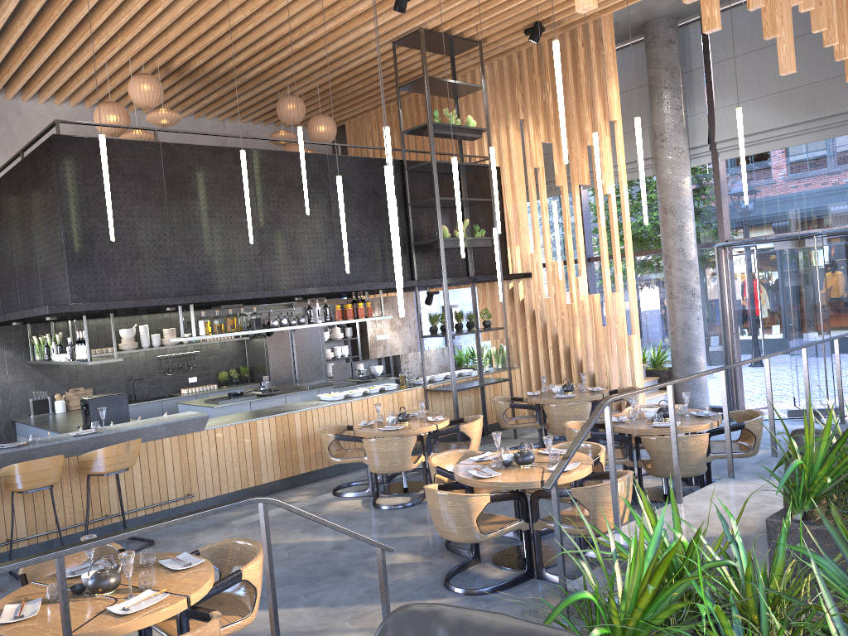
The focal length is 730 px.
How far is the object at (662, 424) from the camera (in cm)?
677.5
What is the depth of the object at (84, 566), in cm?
419.7
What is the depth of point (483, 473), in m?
5.558
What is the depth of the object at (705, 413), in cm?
713.9
